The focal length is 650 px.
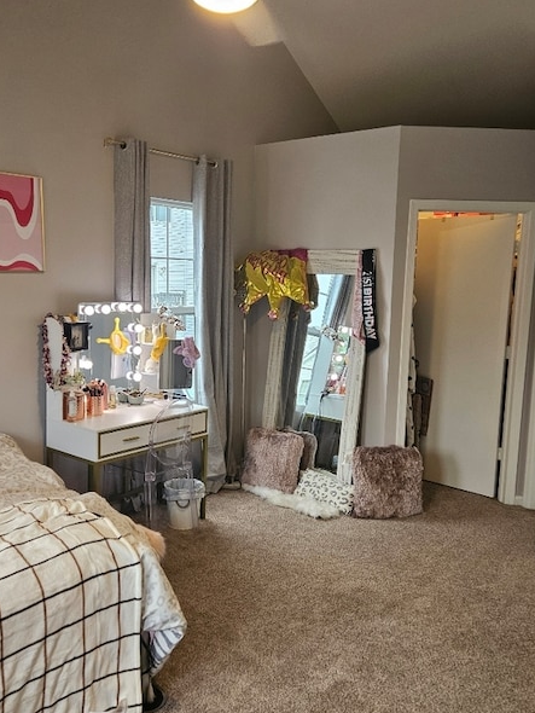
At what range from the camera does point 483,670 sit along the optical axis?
243 centimetres

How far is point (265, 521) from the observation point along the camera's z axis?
3.81 m

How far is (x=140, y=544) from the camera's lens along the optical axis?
6.99 feet

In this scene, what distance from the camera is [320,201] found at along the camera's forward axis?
14.1ft

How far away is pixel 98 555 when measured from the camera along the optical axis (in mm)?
2022

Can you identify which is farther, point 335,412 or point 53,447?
point 335,412

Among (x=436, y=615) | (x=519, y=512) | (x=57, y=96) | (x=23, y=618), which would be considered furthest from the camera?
(x=519, y=512)

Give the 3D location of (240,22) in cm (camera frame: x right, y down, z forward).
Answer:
(-17, -213, 423)

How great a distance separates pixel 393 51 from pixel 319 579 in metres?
3.24

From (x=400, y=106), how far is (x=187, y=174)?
5.54 ft

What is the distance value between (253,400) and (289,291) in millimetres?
880

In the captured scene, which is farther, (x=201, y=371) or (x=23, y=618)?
(x=201, y=371)

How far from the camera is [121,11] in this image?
3579 millimetres

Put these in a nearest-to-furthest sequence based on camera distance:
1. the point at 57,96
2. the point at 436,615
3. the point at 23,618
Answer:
the point at 23,618
the point at 436,615
the point at 57,96

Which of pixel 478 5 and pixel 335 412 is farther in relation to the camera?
pixel 335 412

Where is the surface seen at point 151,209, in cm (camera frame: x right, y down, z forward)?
(-69, -87, 391)

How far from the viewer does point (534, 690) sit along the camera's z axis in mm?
2321

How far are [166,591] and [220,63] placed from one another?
3.37 meters

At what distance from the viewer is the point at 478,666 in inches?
96.5

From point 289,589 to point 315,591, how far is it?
0.12 m

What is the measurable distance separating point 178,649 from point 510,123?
4.04 meters

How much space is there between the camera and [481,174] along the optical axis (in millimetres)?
3950

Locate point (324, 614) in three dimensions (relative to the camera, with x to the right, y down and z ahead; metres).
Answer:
(0.25, 1.12, 2.79)
